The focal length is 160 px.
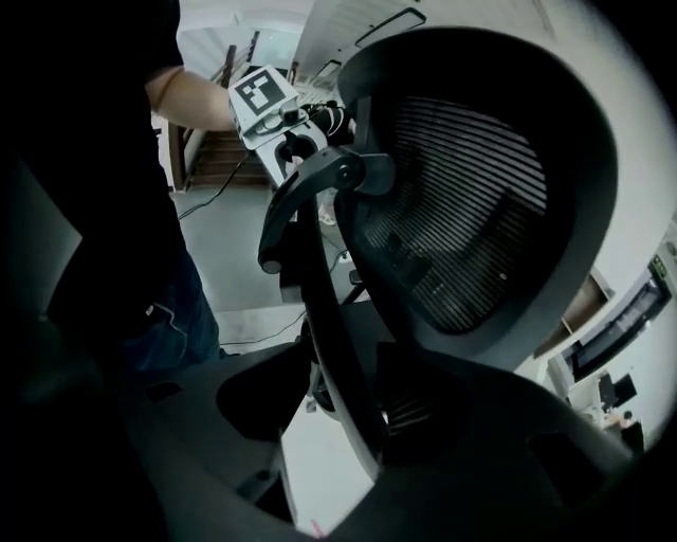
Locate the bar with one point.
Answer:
(316, 285)

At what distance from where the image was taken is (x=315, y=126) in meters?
0.215

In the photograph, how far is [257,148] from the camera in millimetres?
199

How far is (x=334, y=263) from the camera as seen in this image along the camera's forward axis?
133.2cm

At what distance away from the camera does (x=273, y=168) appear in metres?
0.218

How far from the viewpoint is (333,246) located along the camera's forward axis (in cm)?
148.1
